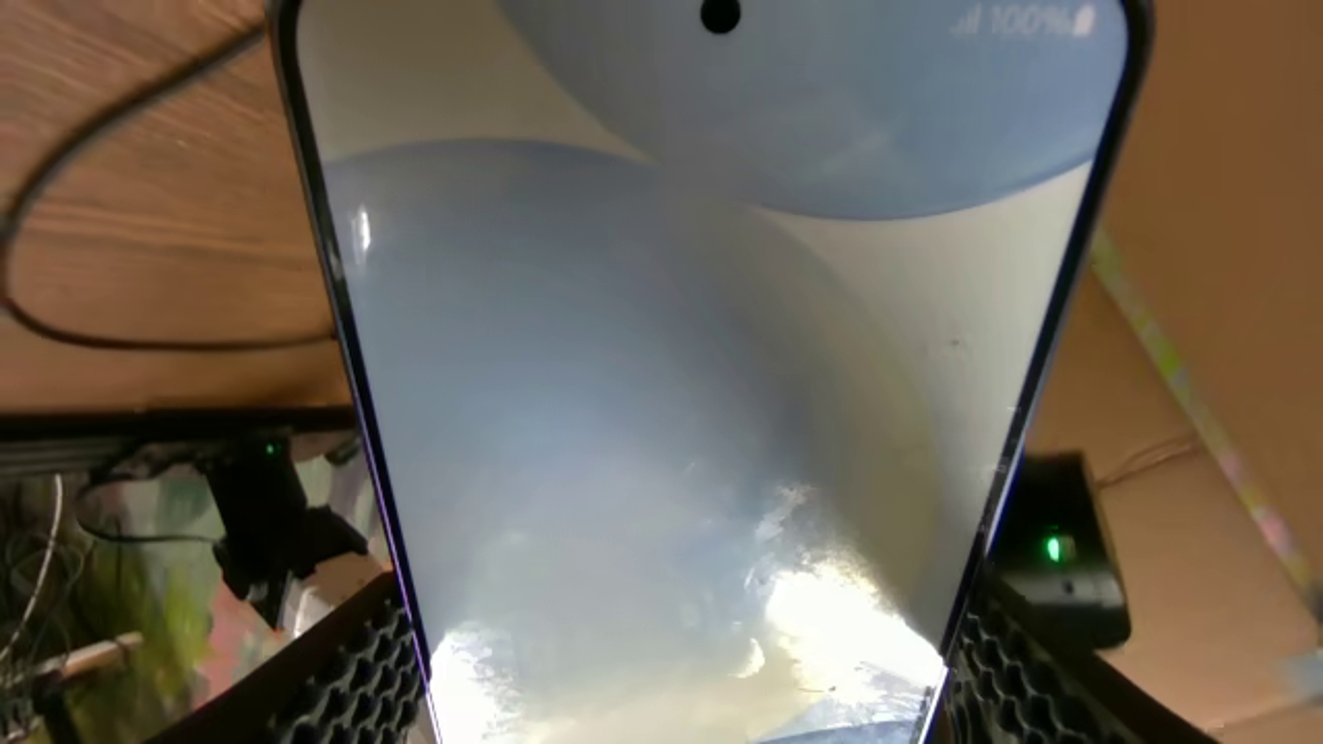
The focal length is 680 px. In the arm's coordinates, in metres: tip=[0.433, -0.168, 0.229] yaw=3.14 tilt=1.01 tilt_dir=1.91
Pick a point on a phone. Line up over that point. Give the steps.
Phone: pixel (705, 218)
Spot straight below the gripper: (657, 610)
Gap right in the picture ≈ 0.024 m
Gap up in the picture ≈ 0.040 m
Picture right, in the arm's axes = (cos(yaw), sin(yaw)) = (cos(3.14), sin(3.14)) = (-1.000, 0.002)
Picture up, in the arm's axes = (-sin(yaw), cos(yaw)) = (-0.002, -1.000)
Move = gap right · picture right + gap up · picture up = 0.024 · (-1.000, 0.002) + 0.040 · (-0.002, -1.000) = (-0.024, -0.040) m
New position = tip + move = (0.433, -0.168) + (-0.024, -0.040) = (0.409, -0.208) m
Length of the move = √((-0.024)² + (-0.040)²) = 0.047 m
Lined up before the move (within 0.02 m)? 0.047 ≥ 0.02, so no
